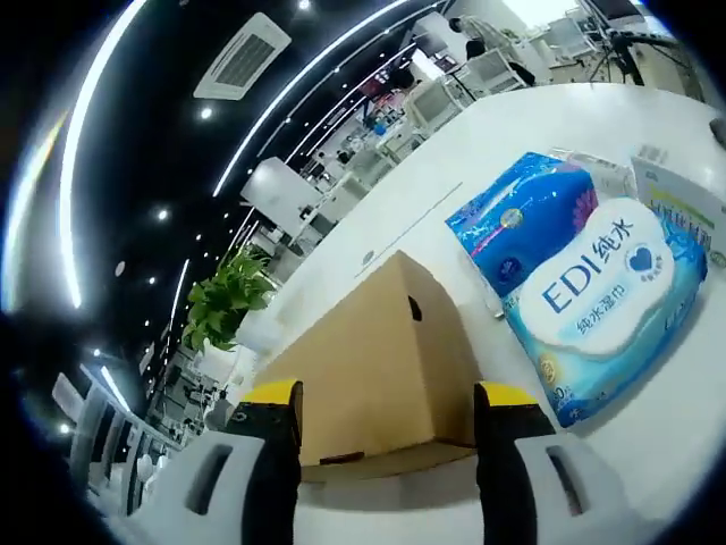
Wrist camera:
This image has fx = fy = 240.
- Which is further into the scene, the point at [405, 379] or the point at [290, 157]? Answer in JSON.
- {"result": "point at [290, 157]"}
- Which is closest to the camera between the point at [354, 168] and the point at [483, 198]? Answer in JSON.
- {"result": "point at [483, 198]"}
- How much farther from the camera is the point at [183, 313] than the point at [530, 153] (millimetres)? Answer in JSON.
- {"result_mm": 4872}
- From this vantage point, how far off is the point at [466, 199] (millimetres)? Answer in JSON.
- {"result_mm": 358}
